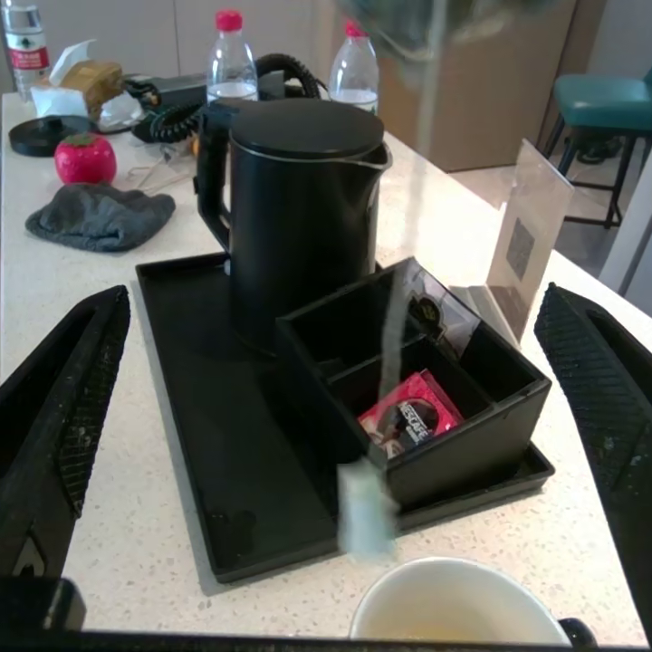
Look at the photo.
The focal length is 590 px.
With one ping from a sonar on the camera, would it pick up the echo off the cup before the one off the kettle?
yes

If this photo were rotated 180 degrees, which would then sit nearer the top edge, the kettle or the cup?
the cup

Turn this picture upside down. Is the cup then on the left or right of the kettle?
left

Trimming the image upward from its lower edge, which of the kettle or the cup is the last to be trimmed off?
the kettle

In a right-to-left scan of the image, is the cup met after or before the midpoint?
before

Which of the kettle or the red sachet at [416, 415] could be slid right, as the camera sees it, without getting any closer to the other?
the red sachet

